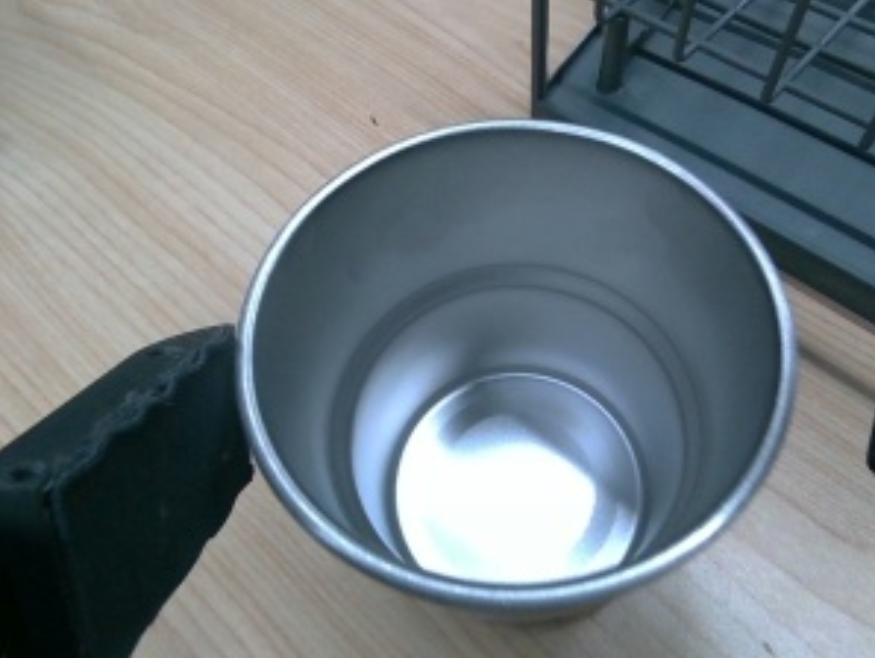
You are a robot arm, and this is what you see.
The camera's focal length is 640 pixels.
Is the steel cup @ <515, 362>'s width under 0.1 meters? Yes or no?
Yes

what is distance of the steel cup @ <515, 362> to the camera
About 0.156 meters

